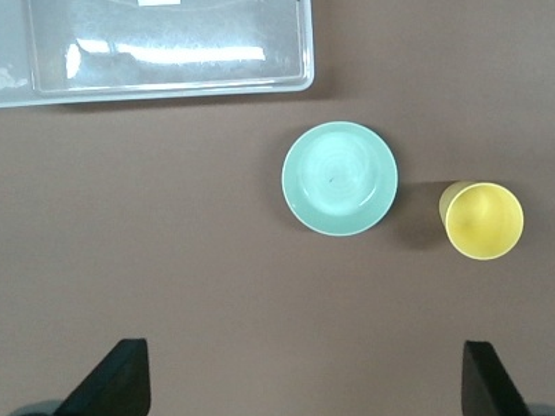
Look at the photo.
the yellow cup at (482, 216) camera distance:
0.578 m
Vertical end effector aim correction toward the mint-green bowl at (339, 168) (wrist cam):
Up
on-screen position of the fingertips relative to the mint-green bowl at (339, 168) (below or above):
Below
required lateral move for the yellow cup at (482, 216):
Right
